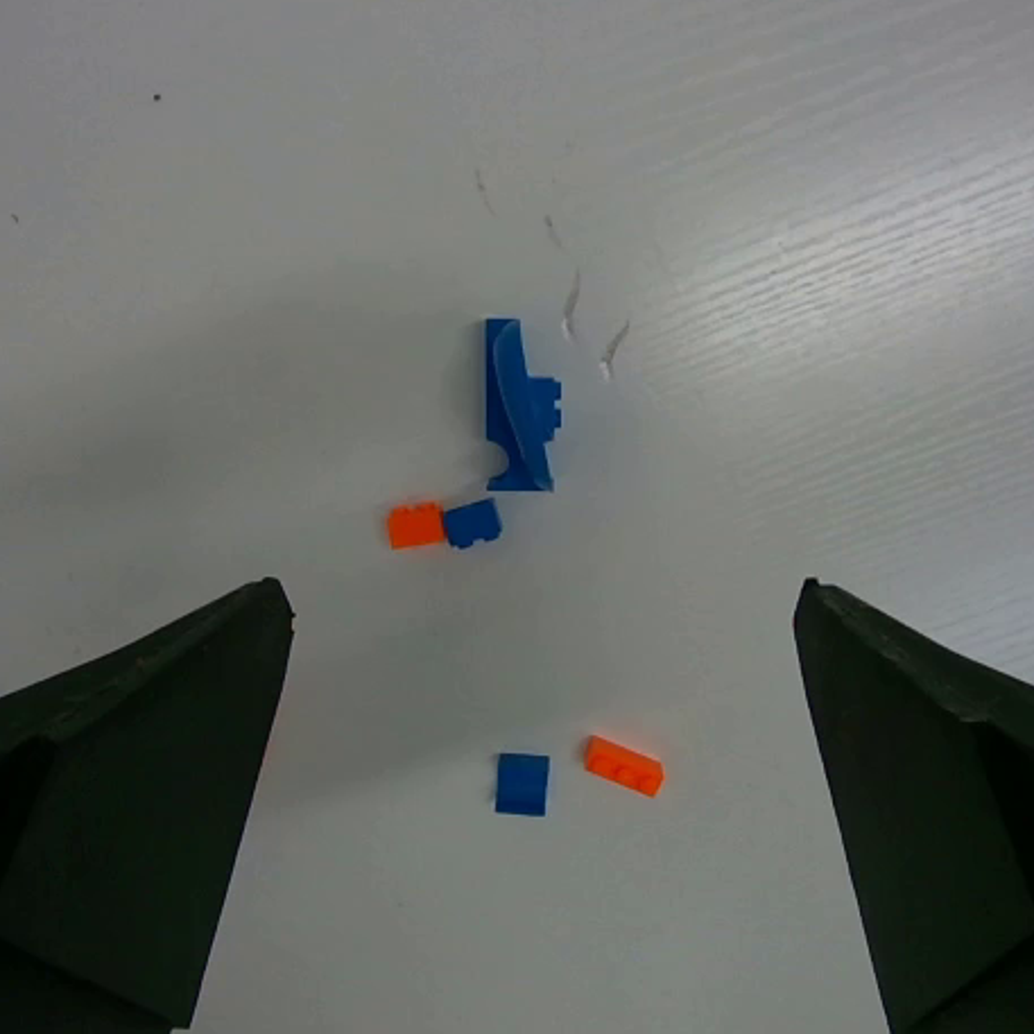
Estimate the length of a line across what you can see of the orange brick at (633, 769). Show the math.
Physical span ≈ 2.5 cm
Opposite edges: (586, 751), (662, 781)
Apparent span = √((662 - 586)² + (781 - 751)²) = 82 px
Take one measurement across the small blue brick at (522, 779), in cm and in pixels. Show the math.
Physical span ≈ 1.8 cm
Opposite edges: (520, 813), (524, 754)
Apparent span = √((524 - 520)² + (813 - 754)²) = 59 px
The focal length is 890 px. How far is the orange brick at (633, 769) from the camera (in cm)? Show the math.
Distance from the camera = focal length × physical span / apparent span = 890 × 2.5 / 82 = 27.1 cm
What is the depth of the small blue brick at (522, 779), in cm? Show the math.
Distance from the camera = focal length × physical span / apparent span = 890 × 1.8 / 59 = 27.2 cm
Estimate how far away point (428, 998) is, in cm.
29.1
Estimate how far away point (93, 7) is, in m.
0.239
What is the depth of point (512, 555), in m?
0.266
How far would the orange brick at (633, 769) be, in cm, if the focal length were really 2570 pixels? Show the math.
Distance from the camera = focal length × physical span / apparent span = 2570 × 2.5 / 82 = 78.4 cm
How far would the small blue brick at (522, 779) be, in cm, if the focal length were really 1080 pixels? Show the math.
Distance from the camera = focal length × physical span / apparent span = 1080 × 1.8 / 59 = 32.9 cm
